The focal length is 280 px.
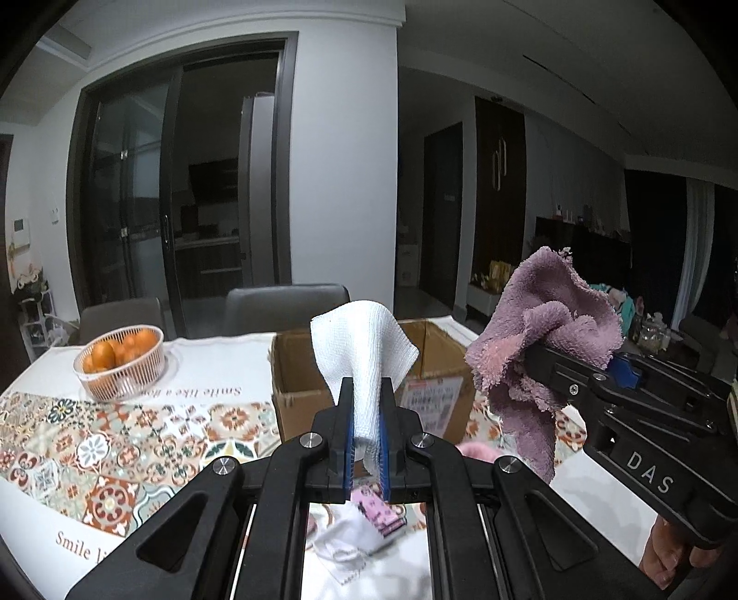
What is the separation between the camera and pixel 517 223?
252.2 cm

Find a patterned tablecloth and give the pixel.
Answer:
(91, 457)

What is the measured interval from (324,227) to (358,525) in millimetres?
1395

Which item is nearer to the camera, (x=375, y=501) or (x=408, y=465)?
(x=408, y=465)

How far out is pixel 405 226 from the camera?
367.8 cm

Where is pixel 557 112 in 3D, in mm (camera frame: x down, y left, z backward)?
(-2227, -2128, -1991)

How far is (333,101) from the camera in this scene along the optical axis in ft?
3.900

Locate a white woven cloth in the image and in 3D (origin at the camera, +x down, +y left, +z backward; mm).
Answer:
[361,351], at (16, 2, -124)

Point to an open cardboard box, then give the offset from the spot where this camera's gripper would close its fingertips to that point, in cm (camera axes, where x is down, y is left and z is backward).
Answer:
[295,374], offset (5.2, 10.1, -26.4)

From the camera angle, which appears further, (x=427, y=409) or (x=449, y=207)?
(x=449, y=207)

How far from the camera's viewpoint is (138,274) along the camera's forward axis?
132.1 centimetres

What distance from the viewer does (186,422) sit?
382 mm

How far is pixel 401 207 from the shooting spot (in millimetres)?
3600

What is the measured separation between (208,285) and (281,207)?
2.274 metres

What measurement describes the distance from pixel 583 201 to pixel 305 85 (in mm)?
3499

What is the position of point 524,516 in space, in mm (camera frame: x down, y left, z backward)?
(47, -37, -46)

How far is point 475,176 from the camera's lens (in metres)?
2.320

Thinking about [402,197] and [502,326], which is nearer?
[502,326]

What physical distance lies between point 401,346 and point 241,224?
1694 millimetres

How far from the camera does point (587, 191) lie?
8.582 feet
